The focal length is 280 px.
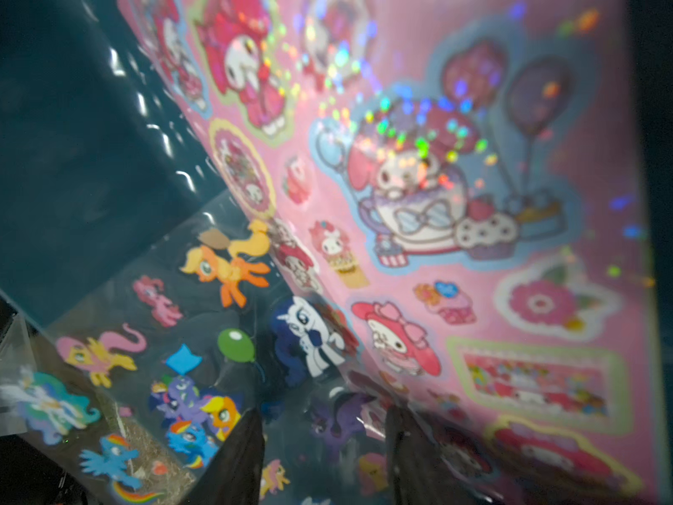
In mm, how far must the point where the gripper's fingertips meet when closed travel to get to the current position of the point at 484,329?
62

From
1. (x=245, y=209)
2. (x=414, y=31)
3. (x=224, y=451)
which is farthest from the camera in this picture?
(x=245, y=209)

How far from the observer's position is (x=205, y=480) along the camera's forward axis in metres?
0.061

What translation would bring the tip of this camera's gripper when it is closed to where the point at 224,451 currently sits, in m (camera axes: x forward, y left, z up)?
(-0.024, 0.024, 0.005)

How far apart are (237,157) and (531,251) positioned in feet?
0.212

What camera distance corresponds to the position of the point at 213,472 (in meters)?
0.063

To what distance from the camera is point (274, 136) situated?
6.0cm

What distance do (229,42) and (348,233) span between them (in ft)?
0.146

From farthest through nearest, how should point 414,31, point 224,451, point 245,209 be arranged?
point 245,209
point 224,451
point 414,31

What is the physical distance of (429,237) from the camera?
5.6cm

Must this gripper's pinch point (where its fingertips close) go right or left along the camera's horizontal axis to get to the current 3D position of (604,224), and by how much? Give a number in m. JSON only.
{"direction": "right", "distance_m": 0.043}

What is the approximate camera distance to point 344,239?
0.068 m

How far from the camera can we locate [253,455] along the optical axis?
78mm

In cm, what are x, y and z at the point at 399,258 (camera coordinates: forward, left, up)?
(6.3, -1.4, -0.1)

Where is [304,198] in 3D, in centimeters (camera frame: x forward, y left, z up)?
(6.8, 0.8, 1.2)

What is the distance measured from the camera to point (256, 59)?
0.057 meters

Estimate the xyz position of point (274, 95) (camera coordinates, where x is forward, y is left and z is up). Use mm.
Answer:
(59, 13, 30)

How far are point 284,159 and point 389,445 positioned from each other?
8.3cm

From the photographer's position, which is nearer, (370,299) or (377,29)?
(377,29)

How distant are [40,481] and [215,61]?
354 mm

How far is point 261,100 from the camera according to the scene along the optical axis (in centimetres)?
6.1

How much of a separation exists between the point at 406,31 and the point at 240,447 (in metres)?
0.091

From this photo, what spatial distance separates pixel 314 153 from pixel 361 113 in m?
0.011

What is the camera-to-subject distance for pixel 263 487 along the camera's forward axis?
10.4 cm

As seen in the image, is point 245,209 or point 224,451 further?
point 245,209

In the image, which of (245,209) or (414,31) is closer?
(414,31)
